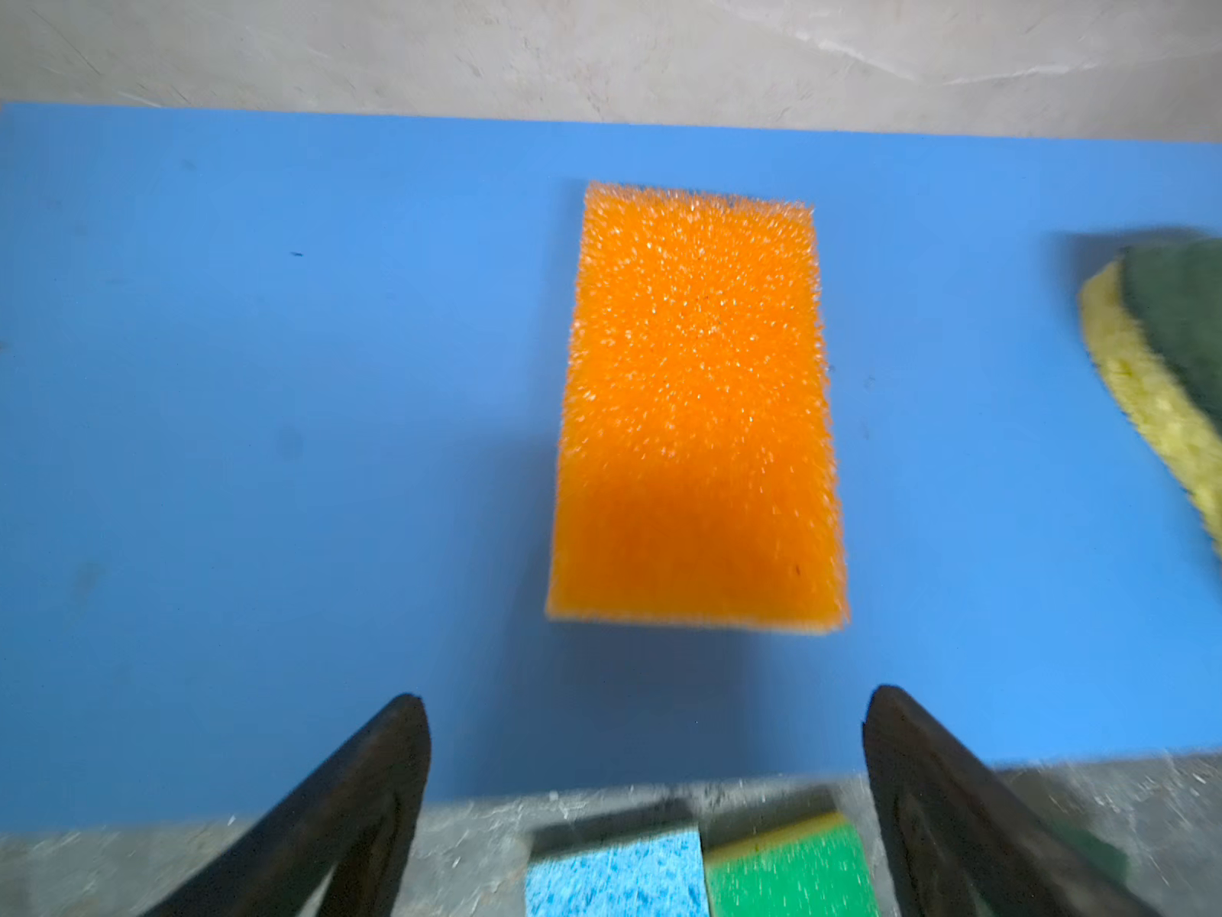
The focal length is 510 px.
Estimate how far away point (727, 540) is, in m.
0.118
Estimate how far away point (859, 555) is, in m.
0.140
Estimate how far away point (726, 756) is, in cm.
12.1
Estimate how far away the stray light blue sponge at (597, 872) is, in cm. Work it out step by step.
Physical span ≈ 7.4 cm
Edges: (528, 872), (703, 872)
Span in the image = 703 - 528 = 175 px
Distance from the camera = focal length * physical span / span in the image = 510 * 7.4 / 175 = 21.6 cm
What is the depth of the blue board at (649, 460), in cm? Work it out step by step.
Physical span ≈ 19.5 cm
Edges: (649, 127), (649, 781)
Span in the image = 781 - 127 = 654 px
Distance from the camera = focal length * physical span / span in the image = 510 * 19.5 / 654 = 15.2 cm
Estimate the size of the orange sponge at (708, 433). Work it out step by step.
Physical span ≈ 11.4 cm
Edges: (696, 624), (723, 197)
Span in the image = sqrt((723 - 696)^2 + (624 - 197)^2) = 428 px
